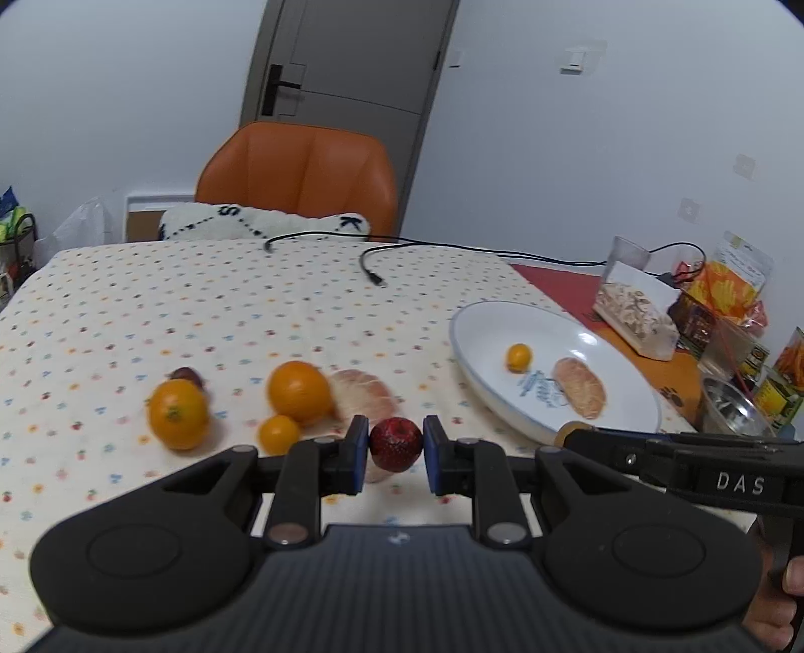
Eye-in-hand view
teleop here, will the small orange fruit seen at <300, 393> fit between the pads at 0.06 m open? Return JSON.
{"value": true}
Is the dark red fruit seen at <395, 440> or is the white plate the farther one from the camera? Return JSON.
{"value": "white plate"}
